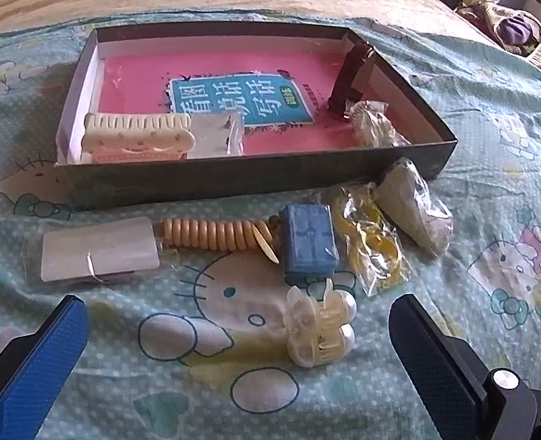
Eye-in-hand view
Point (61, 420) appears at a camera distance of fifteen centimetres.
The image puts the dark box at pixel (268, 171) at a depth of twenty-four centimetres.
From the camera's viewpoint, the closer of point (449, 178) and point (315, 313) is point (315, 313).
